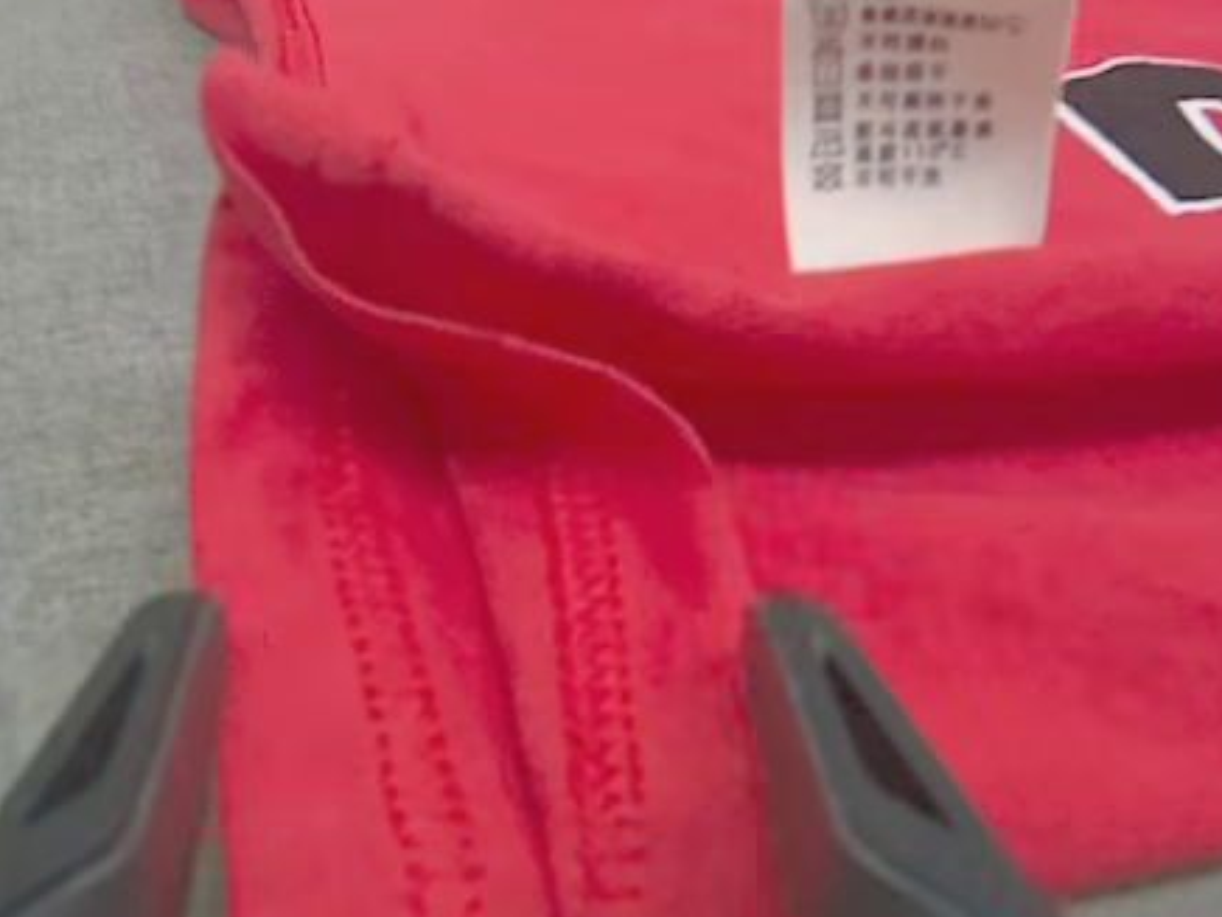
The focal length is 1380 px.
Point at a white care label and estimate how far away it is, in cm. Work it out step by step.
Location: (926, 37)
Opposite edges: (783, 112), (1052, 112)
Apparent span = 1052 − 783 = 269 px
Physical span ≈ 2.7 cm
Depth = focal length × physical span ÷ apparent span = 1380 × 2.7 ÷ 269 = 13.9 cm
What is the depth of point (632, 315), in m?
0.132
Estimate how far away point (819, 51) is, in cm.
13.2
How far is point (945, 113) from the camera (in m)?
0.136
